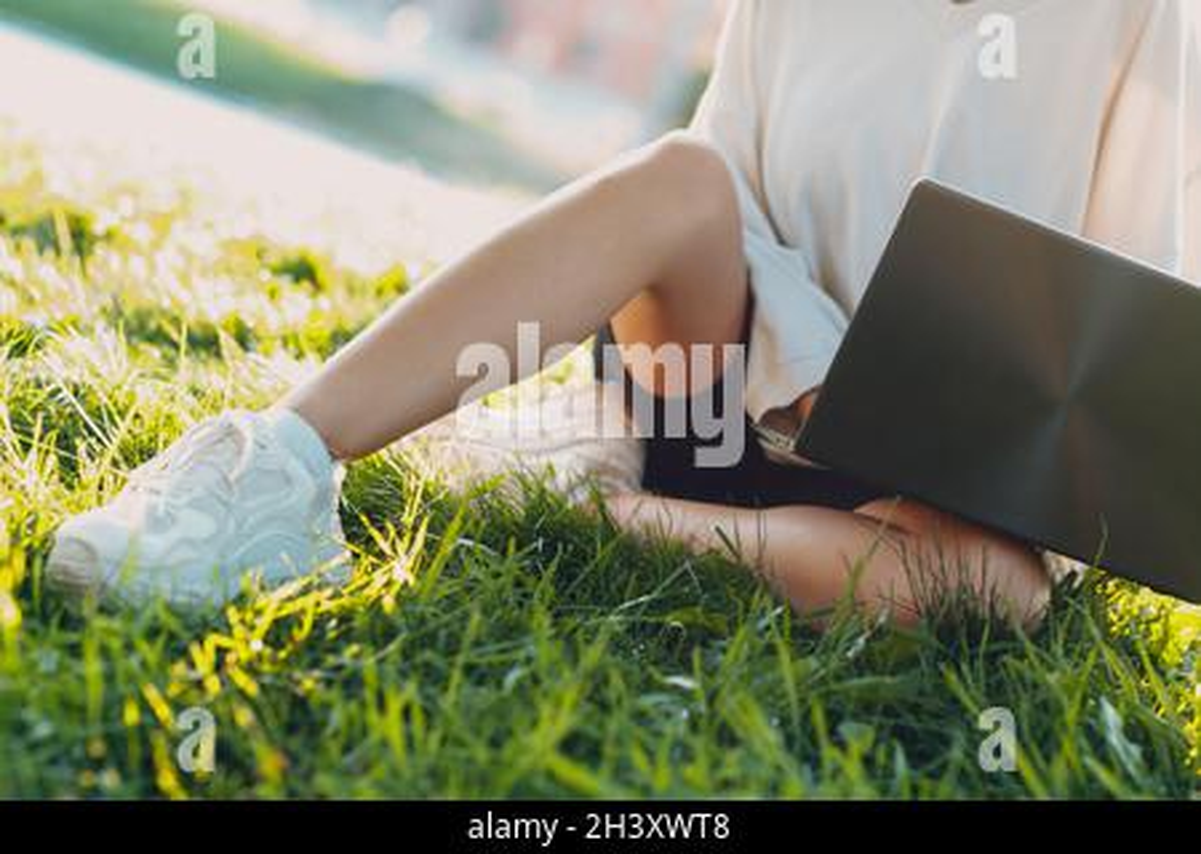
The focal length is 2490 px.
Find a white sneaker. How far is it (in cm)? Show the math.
Location: (212, 519)
Edges: (46, 575), (337, 473)
Span in pixels = sqrt((337 - 46)^2 + (575 - 473)^2) = 308 px
Actual span ≈ 24.0 cm
Depth = focal length * actual span / span in pixels = 2490 * 24.0 / 308 = 194.0 cm
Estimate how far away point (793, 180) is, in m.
2.313
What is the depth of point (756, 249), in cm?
223.3
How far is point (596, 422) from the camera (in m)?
2.356
